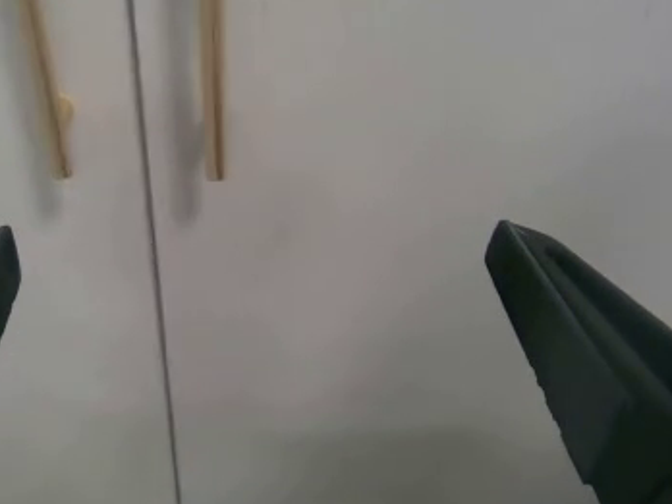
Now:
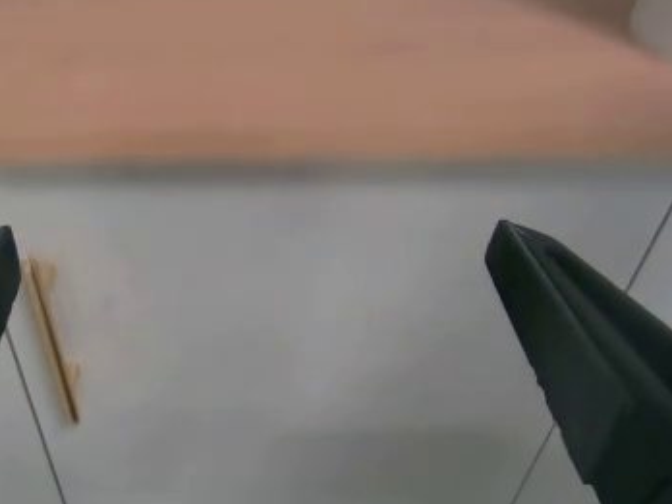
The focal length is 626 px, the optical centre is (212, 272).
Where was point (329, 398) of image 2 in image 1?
[569, 154]
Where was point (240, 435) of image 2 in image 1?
[428, 226]
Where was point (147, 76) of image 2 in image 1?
out of view
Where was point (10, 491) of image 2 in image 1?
[94, 332]
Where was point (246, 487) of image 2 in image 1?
[409, 326]
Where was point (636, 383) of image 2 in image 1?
on the gripper
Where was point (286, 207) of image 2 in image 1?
out of view
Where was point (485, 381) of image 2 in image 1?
out of view
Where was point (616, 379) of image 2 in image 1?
on the gripper
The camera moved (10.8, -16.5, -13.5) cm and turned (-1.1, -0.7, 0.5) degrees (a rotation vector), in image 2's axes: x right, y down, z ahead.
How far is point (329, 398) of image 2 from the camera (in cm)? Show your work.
Same point in image 1: (569, 154)
Lens distortion: small
Corrected for the turn = (569, 154) rotated by (1.1, 0.7, -0.5) degrees = (580, 137)
Disparity in y = 137 - 398 = -261 px
Pixels from centre = 137 - 272 = -135 px
Depth = (focal length * move down - pixels from centre * move ahead) / disparity = (626 * (-16.5) - (-135) * (-13.5)) / (-261) = (-10329 - 1822.5) / (-261) = -12151.5 / (-261) = 46.6 cm
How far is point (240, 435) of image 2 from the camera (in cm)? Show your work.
Same point in image 1: (428, 226)
Lens distortion: small
Corrected for the turn = (428, 226) rotated by (1.1, 0.7, -0.5) degrees = (436, 212)
Disparity in y = 212 - 435 = -223 px
Pixels from centre = 212 - 272 = -60 px
Depth = (focal length * move down - pixels from centre * move ahead) / disparity = (626 * (-16.5) - (-60) * (-13.5)) / (-223) = (-10329 - 810) / (-223) = -11139 / (-223) = 50.0 cm
